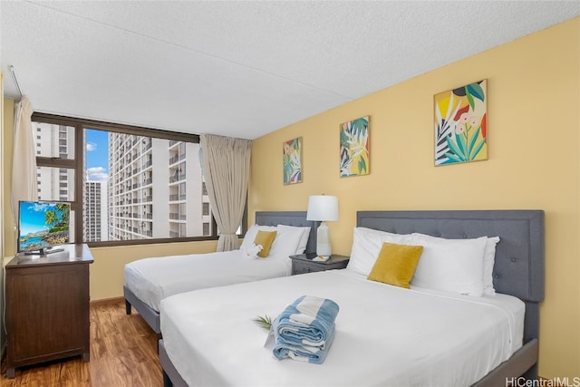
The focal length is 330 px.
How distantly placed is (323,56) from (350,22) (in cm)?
50

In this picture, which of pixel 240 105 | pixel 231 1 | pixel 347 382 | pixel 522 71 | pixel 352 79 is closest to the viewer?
pixel 347 382

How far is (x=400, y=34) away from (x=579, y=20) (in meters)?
1.09

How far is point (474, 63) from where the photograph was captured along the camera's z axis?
2625 mm

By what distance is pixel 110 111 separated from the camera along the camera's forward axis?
3.95 meters

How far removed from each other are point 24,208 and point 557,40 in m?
4.32

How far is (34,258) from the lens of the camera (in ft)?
9.15

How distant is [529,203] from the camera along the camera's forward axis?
2314 mm

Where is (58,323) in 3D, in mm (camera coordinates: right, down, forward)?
(-1863, 1042, 2676)

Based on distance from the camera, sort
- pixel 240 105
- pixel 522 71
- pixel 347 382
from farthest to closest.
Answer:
1. pixel 240 105
2. pixel 522 71
3. pixel 347 382

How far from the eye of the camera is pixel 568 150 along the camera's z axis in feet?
7.03

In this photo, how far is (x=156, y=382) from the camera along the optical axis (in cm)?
240

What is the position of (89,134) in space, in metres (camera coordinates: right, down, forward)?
(-2.72, -0.80, 4.51)

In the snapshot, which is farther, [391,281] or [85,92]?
[85,92]

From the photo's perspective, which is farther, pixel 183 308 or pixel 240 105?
pixel 240 105

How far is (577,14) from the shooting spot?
6.85ft

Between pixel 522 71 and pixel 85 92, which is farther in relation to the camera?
pixel 85 92

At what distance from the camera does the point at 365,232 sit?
3141 mm

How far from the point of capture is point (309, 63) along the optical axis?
2744 mm

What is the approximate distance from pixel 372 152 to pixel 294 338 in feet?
8.10

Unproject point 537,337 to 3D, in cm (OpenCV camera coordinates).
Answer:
(165, 96, 221)

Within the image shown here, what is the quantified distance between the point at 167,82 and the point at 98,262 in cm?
275

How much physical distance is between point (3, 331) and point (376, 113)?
3.94 metres
